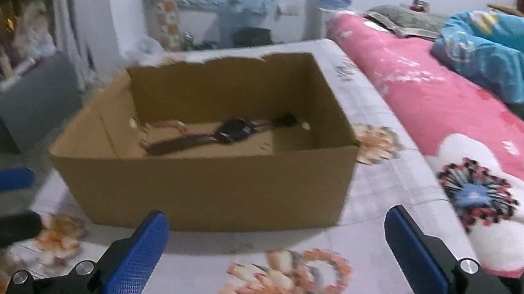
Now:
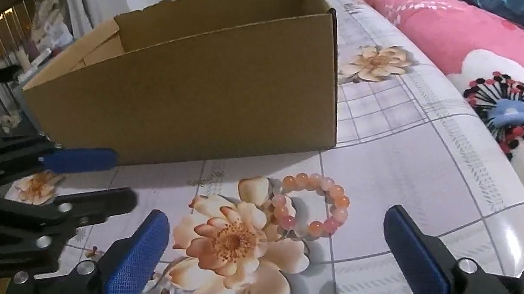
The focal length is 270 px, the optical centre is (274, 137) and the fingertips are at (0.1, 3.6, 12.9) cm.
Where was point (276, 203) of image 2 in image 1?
[300, 272]
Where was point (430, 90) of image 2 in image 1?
[412, 177]
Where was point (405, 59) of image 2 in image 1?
[393, 142]
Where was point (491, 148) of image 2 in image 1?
[455, 228]
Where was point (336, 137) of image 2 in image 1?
[339, 217]
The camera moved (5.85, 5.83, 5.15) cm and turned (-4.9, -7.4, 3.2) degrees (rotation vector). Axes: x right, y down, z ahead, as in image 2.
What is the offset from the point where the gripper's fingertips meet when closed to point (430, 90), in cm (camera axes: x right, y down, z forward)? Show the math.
Same point in image 1: (412, 177)
Lens distortion: too large to triangulate
Depth ~ 22.6 cm
Right of the camera ~ 15.1 cm
Down from the camera ~ -4.5 cm
Offset = (right, down, depth) - fingertips = (15.1, -4.5, 22.6) - (0.1, 3.6, 12.9) = (15.0, -8.1, 9.7) cm
Would closing now pinch that exact spot? no
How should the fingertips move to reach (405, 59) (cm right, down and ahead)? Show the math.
Same point in image 1: (393, 142)
Lens distortion: too large to triangulate
Depth ~ 27.8 cm
Right of the camera ~ 15.3 cm
Down from the camera ~ -9.1 cm
Offset = (right, down, depth) - fingertips = (15.3, -9.1, 27.8) - (0.1, 3.6, 12.9) = (15.2, -12.7, 14.9) cm
Would closing now pinch that exact spot? no
